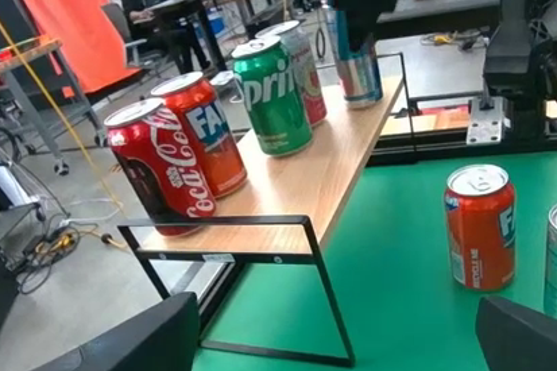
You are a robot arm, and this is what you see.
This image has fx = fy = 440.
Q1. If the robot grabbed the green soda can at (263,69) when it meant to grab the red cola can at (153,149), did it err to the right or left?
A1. right

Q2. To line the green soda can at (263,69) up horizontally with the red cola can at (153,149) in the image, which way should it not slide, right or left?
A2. right

